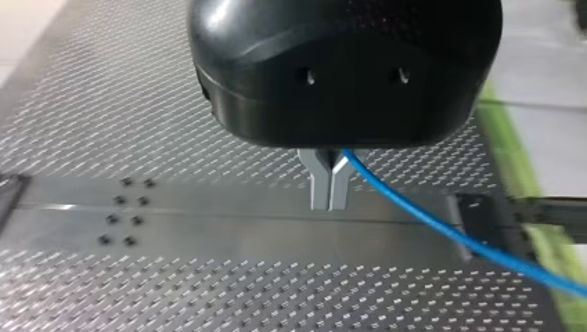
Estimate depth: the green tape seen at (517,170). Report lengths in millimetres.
626
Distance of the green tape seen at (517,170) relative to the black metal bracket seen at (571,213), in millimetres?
91
